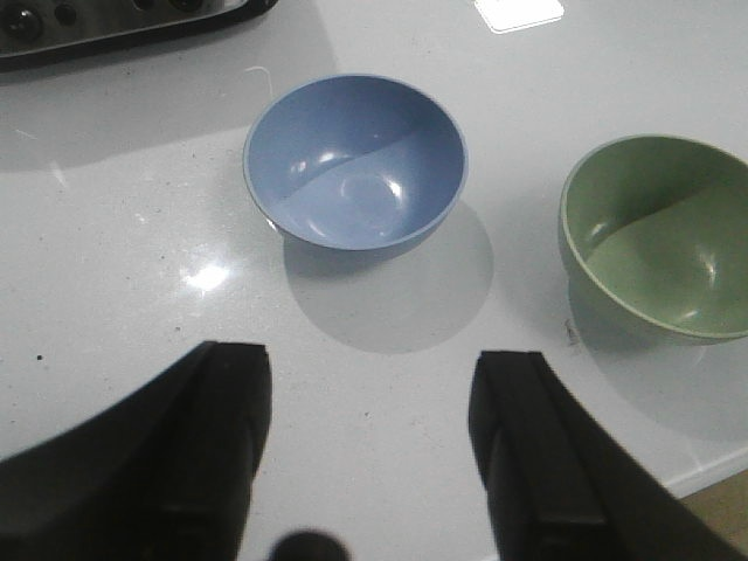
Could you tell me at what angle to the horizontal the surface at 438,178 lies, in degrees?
61°
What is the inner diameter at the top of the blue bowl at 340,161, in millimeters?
130 mm
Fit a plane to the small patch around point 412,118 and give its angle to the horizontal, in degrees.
64°
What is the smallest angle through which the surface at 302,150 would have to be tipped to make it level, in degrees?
61°
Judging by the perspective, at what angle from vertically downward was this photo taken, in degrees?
28°
